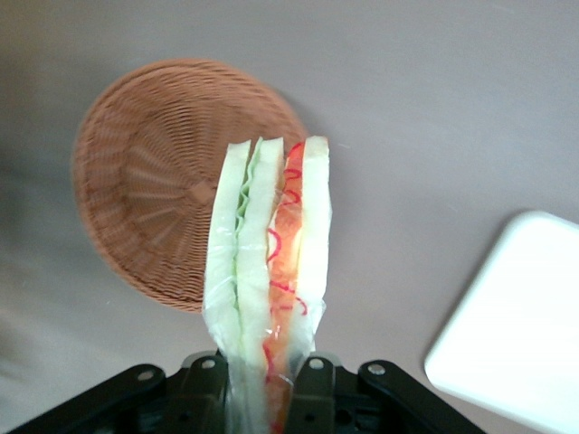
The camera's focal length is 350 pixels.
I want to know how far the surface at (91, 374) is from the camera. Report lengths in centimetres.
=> ~56.4 centimetres
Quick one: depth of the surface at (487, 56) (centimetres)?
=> ~36.2 centimetres
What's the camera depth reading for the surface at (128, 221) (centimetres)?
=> ~45.2 centimetres
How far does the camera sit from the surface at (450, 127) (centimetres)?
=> ~38.7 centimetres
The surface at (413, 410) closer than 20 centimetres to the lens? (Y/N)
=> Y
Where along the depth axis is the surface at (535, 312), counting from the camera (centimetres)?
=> ~43.8 centimetres
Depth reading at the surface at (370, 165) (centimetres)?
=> ~41.1 centimetres
